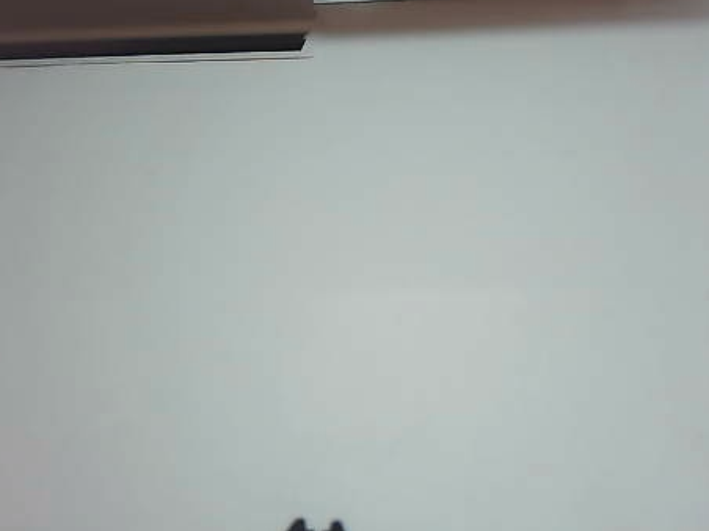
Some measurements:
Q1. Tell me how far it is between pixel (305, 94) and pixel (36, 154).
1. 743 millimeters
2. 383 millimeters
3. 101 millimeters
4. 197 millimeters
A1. 4

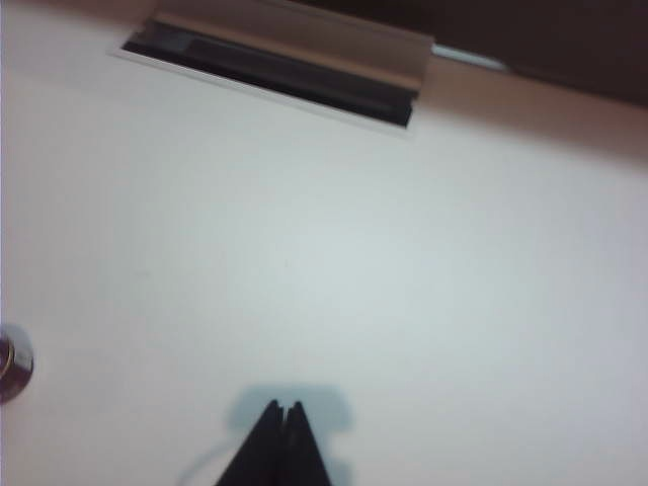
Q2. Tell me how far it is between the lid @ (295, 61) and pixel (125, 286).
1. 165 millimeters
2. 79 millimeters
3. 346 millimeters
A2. 3

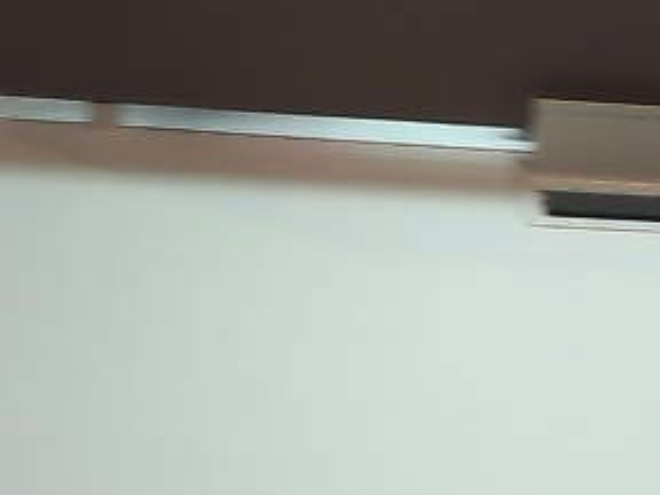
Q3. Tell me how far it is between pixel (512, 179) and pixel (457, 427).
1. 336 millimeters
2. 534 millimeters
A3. 1

